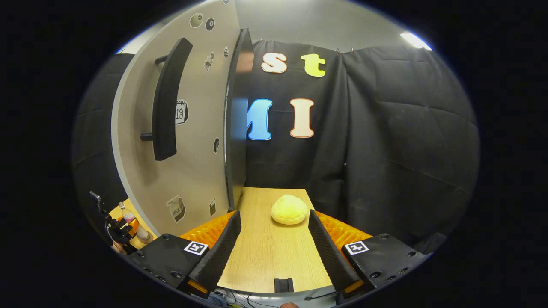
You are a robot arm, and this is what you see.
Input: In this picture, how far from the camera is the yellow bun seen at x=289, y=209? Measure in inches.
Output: 21.6 inches.
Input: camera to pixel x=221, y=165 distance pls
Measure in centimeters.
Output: 37.9 centimeters.
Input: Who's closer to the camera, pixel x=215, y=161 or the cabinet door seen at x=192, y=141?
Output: The cabinet door seen at x=192, y=141.
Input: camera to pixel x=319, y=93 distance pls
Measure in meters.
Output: 0.798 meters.
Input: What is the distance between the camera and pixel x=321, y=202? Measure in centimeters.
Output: 95.9 centimeters.
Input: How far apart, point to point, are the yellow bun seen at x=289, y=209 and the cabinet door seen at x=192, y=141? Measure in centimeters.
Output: 49.5 centimeters.
